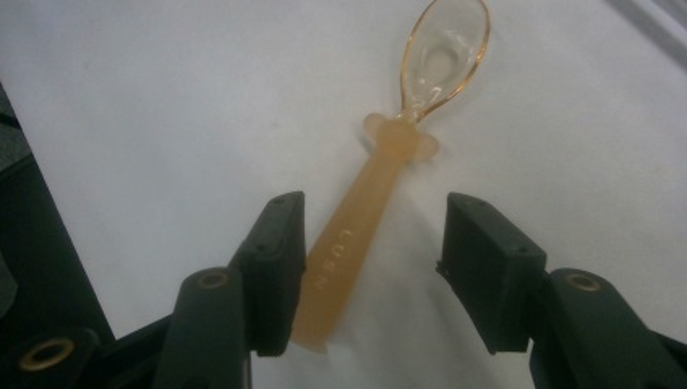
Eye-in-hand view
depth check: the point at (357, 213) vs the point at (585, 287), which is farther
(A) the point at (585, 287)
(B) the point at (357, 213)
(B) the point at (357, 213)
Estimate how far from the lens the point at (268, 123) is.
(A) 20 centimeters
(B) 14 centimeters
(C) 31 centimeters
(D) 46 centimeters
(B) 14 centimeters
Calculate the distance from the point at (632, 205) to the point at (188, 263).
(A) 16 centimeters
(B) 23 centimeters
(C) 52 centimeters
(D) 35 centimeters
(A) 16 centimeters
